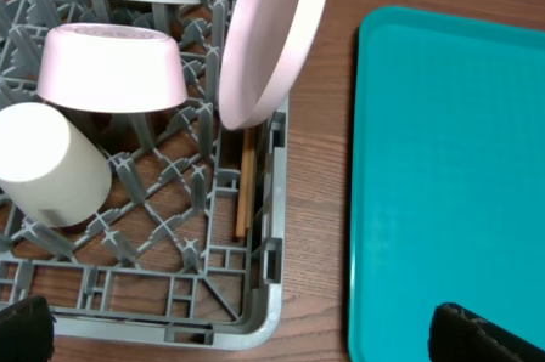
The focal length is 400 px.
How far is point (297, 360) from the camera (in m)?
0.330
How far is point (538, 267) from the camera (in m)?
0.377
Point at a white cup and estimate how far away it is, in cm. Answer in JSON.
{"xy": [43, 160], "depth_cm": 24.9}
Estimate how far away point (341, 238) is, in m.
0.371
